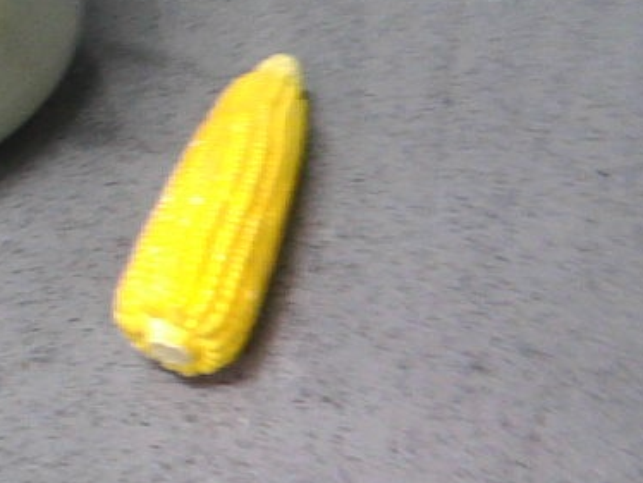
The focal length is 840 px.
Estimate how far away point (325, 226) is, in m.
0.382
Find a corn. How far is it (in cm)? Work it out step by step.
Location: (195, 279)
Edge pixels: (166, 184), (281, 235)
Size in the image = √((281 − 166)² + (235 − 184)²) = 126 px
Physical size ≈ 4.9 cm
Depth = focal length × physical size / size in the image = 840 × 4.9 / 126 = 32.7 cm
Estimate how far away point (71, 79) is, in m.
0.437
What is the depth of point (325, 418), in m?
0.324
